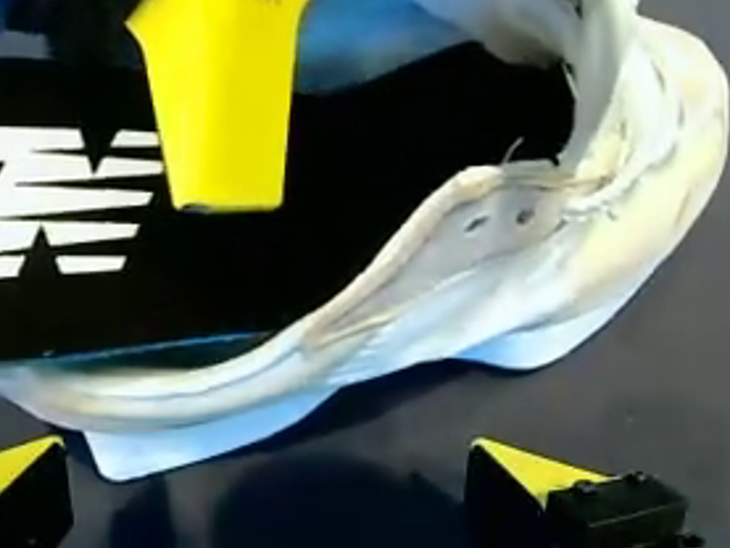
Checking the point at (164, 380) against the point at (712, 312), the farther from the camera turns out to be the point at (712, 312).
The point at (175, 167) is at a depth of 83 mm.
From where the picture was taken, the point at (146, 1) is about 81 mm away.
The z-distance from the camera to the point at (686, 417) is 200 mm.
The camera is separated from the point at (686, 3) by 288 mm.
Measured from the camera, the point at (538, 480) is 90 mm away.
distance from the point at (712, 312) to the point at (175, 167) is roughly 235 mm
